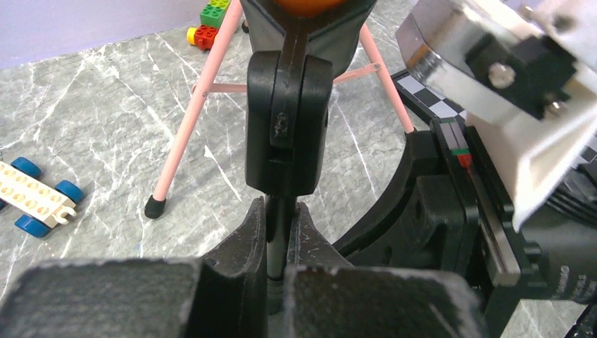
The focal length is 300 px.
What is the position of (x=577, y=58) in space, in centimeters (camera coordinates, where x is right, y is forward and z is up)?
(7.1, 7.6, 2.8)

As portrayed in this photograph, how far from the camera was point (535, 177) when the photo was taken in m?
0.10

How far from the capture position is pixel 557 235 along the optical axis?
0.11 metres

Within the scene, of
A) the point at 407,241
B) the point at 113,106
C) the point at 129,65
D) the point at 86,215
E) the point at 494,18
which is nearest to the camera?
the point at 494,18

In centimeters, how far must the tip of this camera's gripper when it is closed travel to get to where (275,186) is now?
5.6

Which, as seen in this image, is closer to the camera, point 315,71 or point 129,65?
point 315,71

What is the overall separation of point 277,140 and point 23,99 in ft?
1.69

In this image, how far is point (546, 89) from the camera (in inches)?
3.25

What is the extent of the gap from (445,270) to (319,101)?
8.7 centimetres

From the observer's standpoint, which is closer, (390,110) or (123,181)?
(123,181)

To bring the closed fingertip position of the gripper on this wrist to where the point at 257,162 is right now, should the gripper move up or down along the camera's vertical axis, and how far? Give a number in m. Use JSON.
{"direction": "up", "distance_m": 0.020}

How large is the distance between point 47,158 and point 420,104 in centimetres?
53.2

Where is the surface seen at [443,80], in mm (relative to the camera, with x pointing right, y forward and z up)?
(42, 87, 26)

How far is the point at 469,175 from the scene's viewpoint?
0.376 ft

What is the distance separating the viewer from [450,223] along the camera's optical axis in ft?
0.34

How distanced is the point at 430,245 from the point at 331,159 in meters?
0.32

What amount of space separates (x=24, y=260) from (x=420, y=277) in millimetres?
411

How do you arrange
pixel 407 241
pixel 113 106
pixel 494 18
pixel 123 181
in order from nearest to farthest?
1. pixel 494 18
2. pixel 407 241
3. pixel 123 181
4. pixel 113 106

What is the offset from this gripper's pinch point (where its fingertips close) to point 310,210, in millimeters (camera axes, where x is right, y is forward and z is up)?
(23, 233, -32)

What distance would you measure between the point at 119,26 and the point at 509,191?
594 mm

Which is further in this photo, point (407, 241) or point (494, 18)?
point (407, 241)

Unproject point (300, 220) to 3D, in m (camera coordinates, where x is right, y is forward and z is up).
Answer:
(0.001, 0.112, -0.018)

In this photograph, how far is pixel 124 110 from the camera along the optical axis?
17.05 inches

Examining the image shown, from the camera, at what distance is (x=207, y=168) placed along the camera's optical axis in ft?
1.31

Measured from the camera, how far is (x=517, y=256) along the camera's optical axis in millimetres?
94

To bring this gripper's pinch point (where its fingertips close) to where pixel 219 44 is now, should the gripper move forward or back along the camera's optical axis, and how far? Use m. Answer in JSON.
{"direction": "forward", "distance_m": 0.132}

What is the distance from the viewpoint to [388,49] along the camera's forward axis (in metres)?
0.60
